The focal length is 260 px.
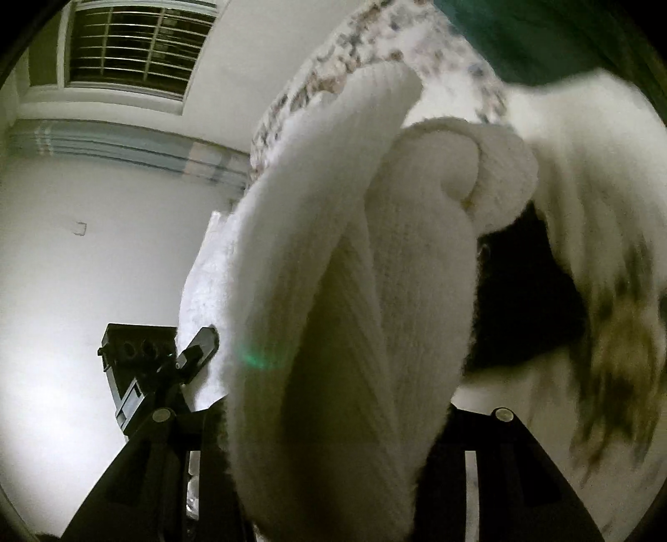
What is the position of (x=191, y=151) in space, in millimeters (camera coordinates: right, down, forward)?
(-890, -855, 1338)

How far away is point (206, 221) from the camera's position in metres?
1.73

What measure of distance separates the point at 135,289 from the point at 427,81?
6.068 ft

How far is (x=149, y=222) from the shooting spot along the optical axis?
1.47 metres

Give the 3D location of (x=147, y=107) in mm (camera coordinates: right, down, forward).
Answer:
(-1137, -1101, 1025)

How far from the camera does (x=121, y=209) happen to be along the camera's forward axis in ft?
4.41

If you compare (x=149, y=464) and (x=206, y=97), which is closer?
(x=149, y=464)

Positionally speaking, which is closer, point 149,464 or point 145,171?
point 149,464

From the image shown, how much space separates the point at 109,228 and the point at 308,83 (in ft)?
5.47

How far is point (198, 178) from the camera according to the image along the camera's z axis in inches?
63.64

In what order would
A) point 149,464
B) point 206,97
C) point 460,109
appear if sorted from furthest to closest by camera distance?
1. point 206,97
2. point 460,109
3. point 149,464

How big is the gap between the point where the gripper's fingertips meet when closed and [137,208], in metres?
1.97

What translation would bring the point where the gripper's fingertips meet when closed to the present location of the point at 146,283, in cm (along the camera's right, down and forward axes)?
(-123.6, -3.8, 130.2)

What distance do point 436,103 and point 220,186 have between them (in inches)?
74.54

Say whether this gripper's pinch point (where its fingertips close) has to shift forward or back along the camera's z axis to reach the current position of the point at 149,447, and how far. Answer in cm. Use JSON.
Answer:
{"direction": "back", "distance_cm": 7.9}

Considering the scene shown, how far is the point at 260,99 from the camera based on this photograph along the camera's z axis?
3.646ft

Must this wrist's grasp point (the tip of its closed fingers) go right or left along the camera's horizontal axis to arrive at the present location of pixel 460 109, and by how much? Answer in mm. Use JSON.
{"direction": "right", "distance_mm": 118}

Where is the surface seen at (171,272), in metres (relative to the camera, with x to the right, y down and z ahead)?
(-1.084, -0.076, 1.547)

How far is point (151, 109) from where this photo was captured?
1043 mm

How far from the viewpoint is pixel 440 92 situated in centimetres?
19.3

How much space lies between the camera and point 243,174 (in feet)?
5.30

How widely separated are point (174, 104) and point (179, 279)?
118.6cm

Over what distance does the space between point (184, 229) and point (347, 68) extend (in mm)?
1654

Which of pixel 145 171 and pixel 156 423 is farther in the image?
pixel 145 171

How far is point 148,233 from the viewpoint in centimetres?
146.2

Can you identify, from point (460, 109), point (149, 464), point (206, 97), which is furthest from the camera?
point (206, 97)

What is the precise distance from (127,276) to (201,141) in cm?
103.2
